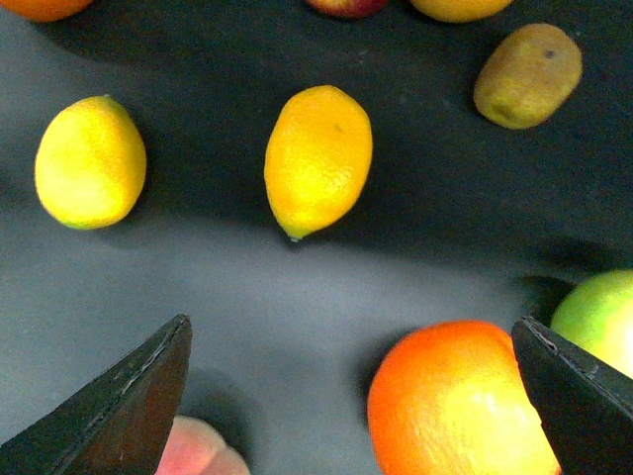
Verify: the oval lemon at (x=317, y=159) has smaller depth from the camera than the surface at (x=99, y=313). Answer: yes
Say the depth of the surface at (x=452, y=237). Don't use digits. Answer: ten inches
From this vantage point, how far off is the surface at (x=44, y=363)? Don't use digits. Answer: nine inches
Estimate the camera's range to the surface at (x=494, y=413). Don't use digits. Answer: six inches
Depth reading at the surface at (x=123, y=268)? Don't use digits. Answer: ten inches
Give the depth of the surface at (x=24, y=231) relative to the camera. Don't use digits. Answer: ten inches
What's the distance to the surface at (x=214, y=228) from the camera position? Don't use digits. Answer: ten inches
